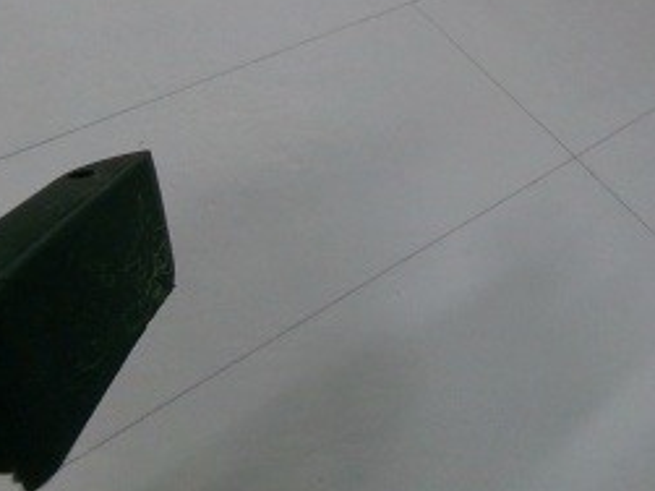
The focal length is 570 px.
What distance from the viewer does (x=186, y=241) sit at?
0.547 feet

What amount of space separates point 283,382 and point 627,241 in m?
0.11

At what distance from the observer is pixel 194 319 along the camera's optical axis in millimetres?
155

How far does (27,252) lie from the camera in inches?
2.62

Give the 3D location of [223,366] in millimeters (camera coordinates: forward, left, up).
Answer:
(148, 25, -30)

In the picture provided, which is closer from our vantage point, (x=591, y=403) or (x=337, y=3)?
(x=591, y=403)

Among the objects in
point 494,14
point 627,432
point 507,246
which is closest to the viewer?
point 627,432

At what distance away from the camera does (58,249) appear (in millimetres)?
70

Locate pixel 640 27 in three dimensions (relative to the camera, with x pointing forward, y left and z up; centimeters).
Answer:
(21.0, -12.7, 8.9)

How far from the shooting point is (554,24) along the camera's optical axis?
8.31 inches

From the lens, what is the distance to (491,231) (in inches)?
6.49

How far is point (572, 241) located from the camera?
0.532ft

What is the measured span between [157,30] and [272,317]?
0.399ft

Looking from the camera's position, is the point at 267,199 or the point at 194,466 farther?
the point at 267,199

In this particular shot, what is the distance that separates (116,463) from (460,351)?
85mm

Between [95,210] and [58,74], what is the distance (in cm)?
14.7

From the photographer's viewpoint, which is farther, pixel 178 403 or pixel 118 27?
pixel 118 27

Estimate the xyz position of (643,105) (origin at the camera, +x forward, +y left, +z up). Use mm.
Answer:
(189, -114, 51)

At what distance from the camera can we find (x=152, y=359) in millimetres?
150

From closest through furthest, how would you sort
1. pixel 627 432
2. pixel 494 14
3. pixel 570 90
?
pixel 627 432 < pixel 570 90 < pixel 494 14

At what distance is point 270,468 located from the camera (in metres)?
0.14

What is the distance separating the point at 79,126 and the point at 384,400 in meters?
0.13

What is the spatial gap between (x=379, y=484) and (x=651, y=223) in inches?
4.43
